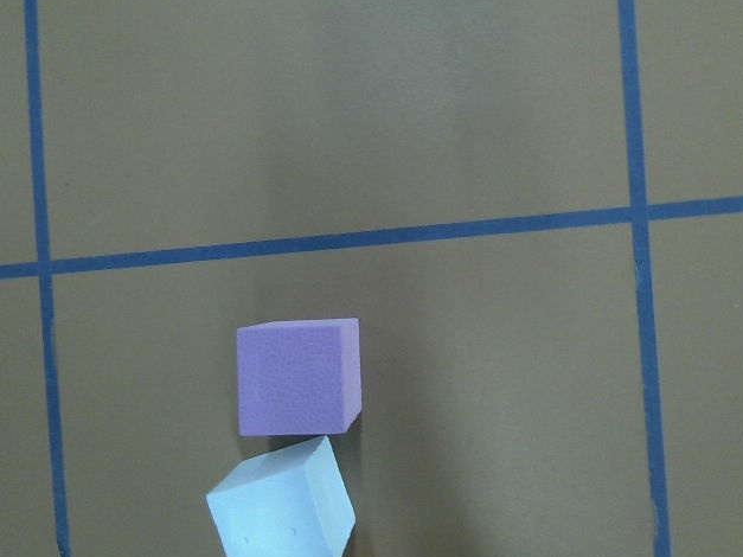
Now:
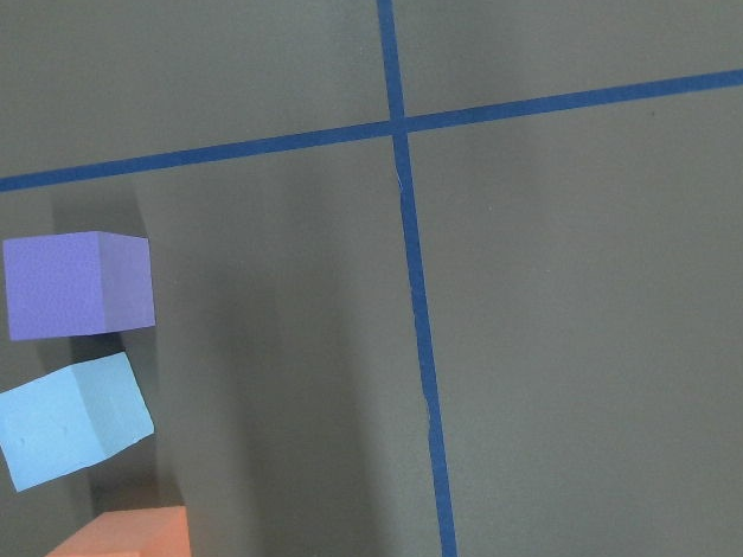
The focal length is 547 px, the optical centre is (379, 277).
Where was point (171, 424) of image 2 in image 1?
[371, 514]
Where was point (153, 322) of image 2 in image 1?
[361, 407]
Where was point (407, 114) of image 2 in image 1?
[649, 202]
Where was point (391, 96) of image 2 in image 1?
[632, 181]
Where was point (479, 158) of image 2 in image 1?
[726, 252]
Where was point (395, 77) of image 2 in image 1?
[637, 161]
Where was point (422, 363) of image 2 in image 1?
[651, 466]
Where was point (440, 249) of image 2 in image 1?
[677, 347]
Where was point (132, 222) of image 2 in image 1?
[341, 298]
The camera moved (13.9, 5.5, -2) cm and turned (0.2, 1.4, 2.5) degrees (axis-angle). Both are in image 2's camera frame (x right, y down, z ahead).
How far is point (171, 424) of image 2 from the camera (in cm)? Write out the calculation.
Same point in image 1: (371, 514)
Lens distortion: small
Corrected for the turn = (371, 514) rotated by (-0.2, -1.4, -2.5) degrees = (368, 517)
Shift in x = 368 - 171 = 197 px
Pixels from centre = 368 - 379 = -11 px
Depth = (focal length × move right - pixels from centre × move ahead) / shift = (547 × 13.9 - (-11) × (-2)) / 197 = (7603.3 - 22) / 197 = 7581.3 / 197 = 38.5 cm
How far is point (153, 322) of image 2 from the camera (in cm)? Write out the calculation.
Same point in image 1: (361, 407)
Lens distortion: small
Corrected for the turn = (361, 407) rotated by (-0.2, -1.4, -2.5) degrees = (353, 410)
Shift in x = 353 - 153 = 200 px
Pixels from centre = 353 - 379 = -26 px
Depth = (focal length × move right - pixels from centre × move ahead) / shift = (547 × 13.9 - (-26) × (-2)) / 200 = (7603.3 - 52) / 200 = 7551.3 / 200 = 37.8 cm
